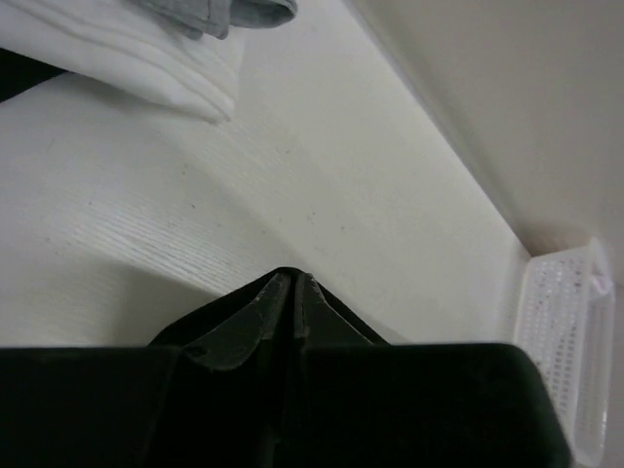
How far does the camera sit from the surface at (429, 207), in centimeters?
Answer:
47
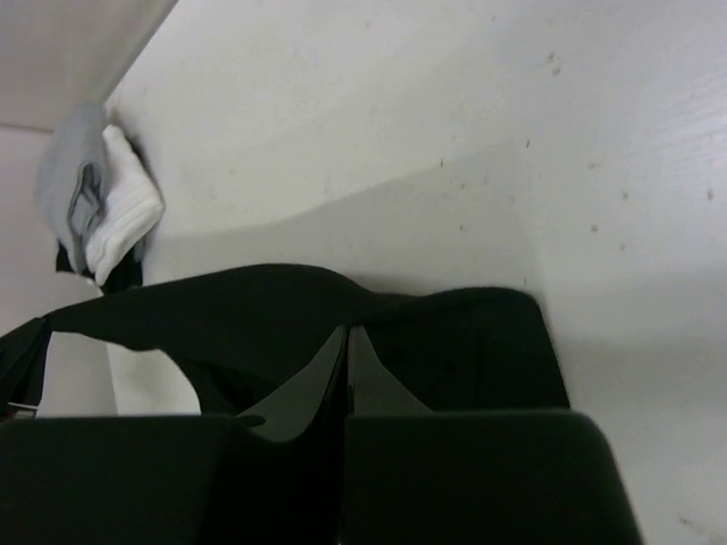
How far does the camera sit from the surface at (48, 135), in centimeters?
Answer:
78
